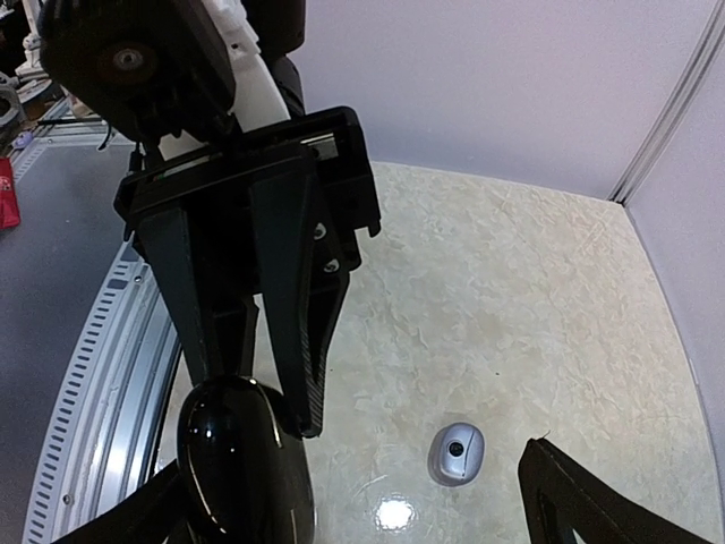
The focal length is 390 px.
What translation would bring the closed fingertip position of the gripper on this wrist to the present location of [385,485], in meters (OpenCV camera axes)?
(0.019, 0.150, 0.232)

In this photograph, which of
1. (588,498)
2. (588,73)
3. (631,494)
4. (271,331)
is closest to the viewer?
(588,498)

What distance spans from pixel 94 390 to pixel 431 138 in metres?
0.623

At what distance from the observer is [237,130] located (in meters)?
0.130

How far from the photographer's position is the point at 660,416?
0.383 meters

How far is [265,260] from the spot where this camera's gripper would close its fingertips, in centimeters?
6.4

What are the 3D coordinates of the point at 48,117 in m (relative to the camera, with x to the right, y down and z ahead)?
(-0.745, -0.361, 0.648)

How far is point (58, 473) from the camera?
0.273 metres

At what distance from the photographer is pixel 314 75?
55.4cm

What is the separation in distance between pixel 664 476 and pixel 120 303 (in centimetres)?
70.9

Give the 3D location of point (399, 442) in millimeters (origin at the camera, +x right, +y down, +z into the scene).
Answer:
(34, 169, 353)

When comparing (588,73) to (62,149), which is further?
(62,149)

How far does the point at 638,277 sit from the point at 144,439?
2.374 ft

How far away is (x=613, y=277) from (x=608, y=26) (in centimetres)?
39.6

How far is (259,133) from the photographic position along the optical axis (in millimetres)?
130

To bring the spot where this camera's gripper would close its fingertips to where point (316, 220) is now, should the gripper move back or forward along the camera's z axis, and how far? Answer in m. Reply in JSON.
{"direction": "forward", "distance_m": 0.024}

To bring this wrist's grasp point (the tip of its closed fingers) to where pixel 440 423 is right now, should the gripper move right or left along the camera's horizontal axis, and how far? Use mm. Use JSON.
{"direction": "right", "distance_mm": 76}

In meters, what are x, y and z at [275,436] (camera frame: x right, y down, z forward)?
(-0.020, 0.038, 0.081)

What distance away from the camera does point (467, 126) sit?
61.1 cm

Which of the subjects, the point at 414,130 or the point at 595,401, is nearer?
the point at 595,401

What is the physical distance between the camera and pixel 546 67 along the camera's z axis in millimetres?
506

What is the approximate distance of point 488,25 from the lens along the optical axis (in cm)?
46.7

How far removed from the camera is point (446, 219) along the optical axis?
0.549m

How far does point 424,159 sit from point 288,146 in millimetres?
593

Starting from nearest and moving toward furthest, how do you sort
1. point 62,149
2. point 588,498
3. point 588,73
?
point 588,498 → point 588,73 → point 62,149

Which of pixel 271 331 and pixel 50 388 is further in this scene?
pixel 50 388

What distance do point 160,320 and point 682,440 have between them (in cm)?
68.7
